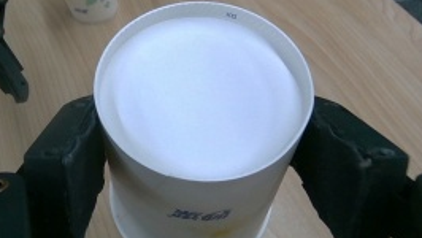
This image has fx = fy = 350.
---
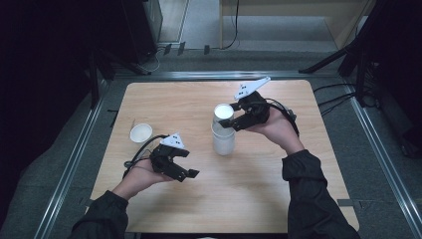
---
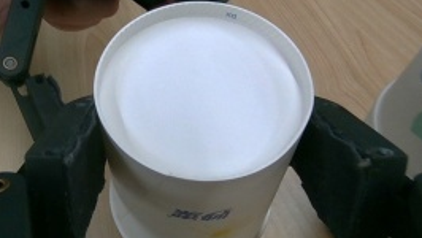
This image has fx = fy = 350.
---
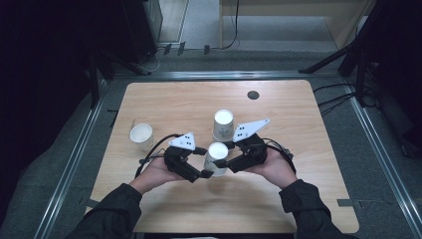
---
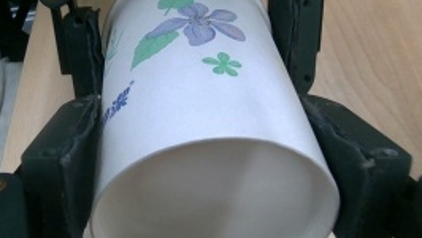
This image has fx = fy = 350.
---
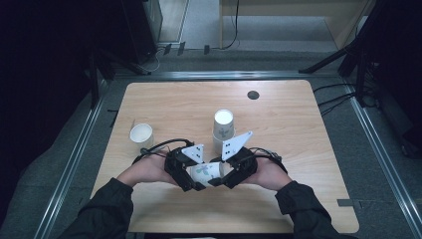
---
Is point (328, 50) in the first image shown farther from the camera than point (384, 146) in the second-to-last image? yes
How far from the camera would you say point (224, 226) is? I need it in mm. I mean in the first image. around 91 mm
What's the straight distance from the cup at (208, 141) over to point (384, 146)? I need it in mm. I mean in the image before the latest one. around 35 mm
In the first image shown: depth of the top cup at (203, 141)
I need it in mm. around 82 mm
